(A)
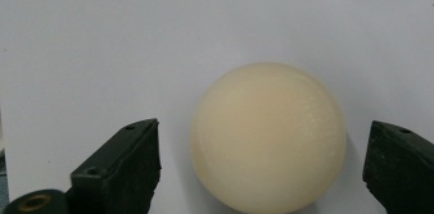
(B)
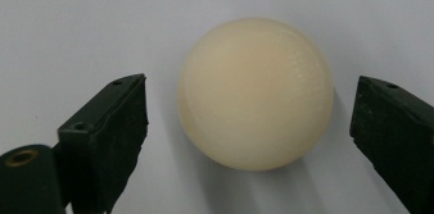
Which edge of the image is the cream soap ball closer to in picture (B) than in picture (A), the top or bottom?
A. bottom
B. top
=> B. top
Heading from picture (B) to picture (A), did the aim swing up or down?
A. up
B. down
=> A. up
